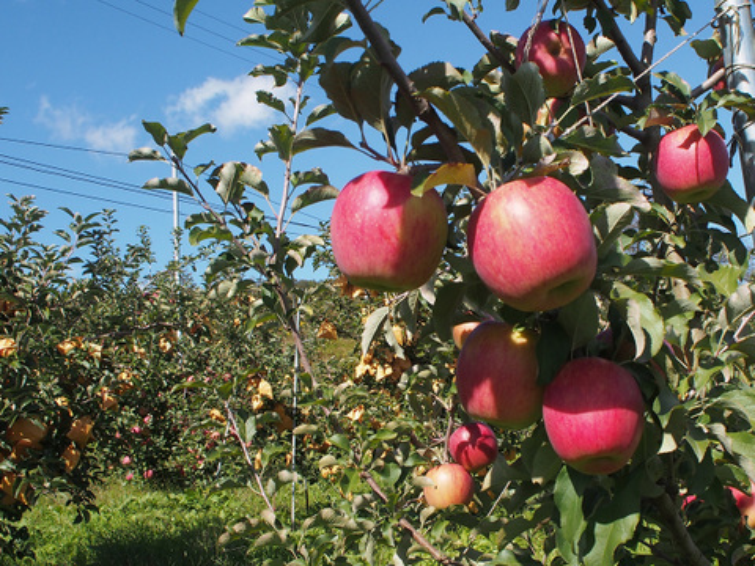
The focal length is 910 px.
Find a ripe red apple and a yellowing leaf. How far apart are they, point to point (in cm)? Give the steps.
Ripe red apple: at (534, 244), depth ≈ 62.8 cm
Yellowing leaf: at (447, 178), depth ≈ 61.5 cm
Difference across the image ≈ 7.5 cm
Depth difference = 62.8 - 61.5 = 1.3 cm
Distance = sqrt(difference across the image^2 + depth difference^2) = sqrt(7.5^2 + 1.3^2) = 7.6 cm
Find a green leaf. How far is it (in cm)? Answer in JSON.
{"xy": [463, 118], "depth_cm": 62.6}
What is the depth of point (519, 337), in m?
0.718
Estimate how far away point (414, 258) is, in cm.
66.1
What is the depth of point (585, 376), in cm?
67.5
